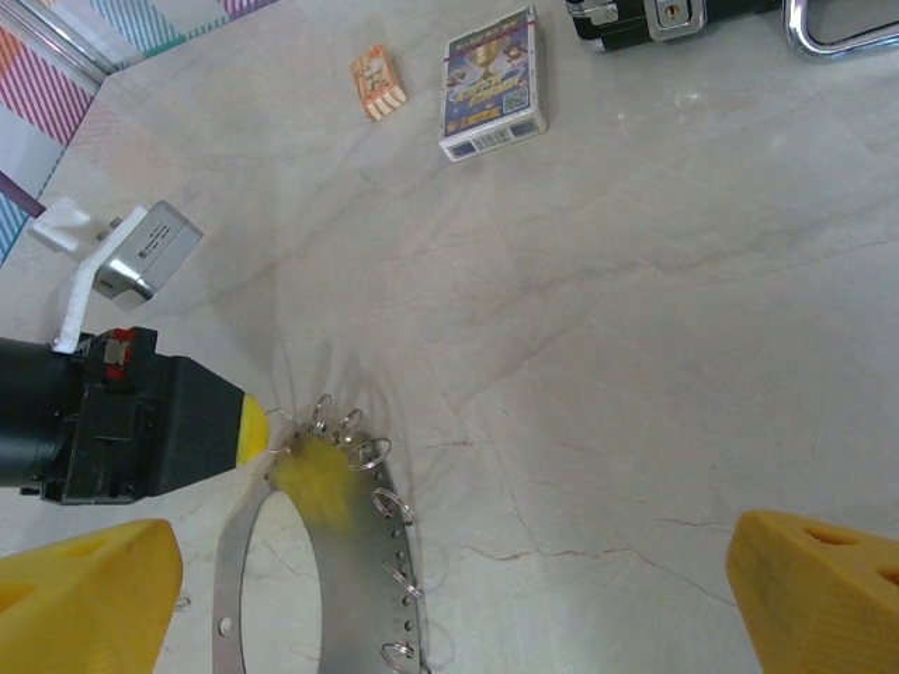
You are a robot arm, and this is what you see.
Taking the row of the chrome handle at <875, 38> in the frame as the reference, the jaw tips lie below it.
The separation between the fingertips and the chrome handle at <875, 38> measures 28 centimetres.
